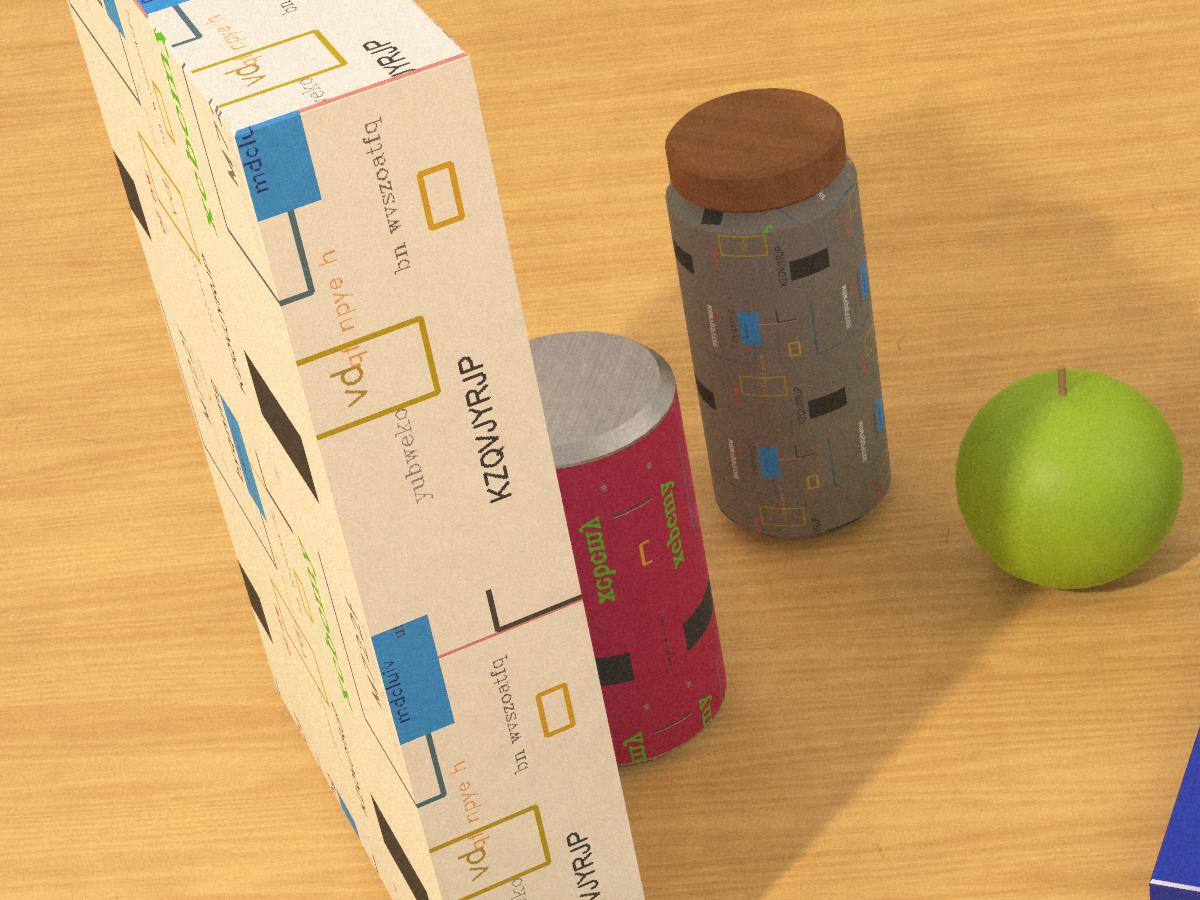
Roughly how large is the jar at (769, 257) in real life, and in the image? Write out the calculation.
Physical size ~ 15.0 cm
Edge pixels: (750, 90), (802, 538)
Apparent size = sqrt((802 - 750)**2 + (538 - 90)**2) = 451 px
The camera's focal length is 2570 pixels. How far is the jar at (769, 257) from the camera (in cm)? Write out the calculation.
Distance from the camera = focal length * physical size / apparent size = 2570 * 15.0 / 451 = 85.5 cm
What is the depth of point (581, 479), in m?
0.718
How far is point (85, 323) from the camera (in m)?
1.055
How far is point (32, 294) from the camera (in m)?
1.081
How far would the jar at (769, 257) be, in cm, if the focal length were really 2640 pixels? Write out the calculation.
Distance from the camera = focal length * physical size / apparent size = 2640 * 15.0 / 451 = 87.8 cm
